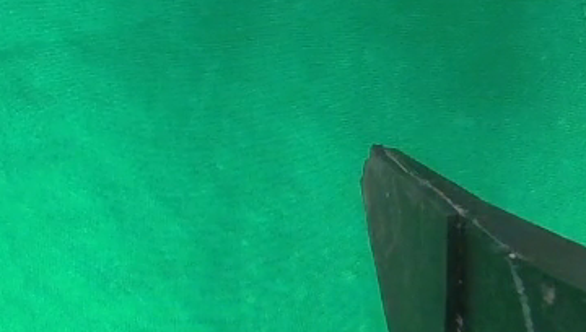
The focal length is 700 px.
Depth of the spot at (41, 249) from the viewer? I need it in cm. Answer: 22.0 centimetres.
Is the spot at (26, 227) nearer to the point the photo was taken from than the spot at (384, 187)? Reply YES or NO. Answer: NO.
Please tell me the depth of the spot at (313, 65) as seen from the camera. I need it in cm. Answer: 17.8 centimetres.
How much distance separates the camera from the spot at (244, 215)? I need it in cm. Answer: 19.9 centimetres.
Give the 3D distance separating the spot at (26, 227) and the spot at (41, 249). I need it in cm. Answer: 0.9 centimetres.
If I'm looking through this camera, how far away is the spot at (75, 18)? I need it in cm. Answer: 18.6 centimetres.
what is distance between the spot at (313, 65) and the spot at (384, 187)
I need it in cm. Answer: 5.3 centimetres.
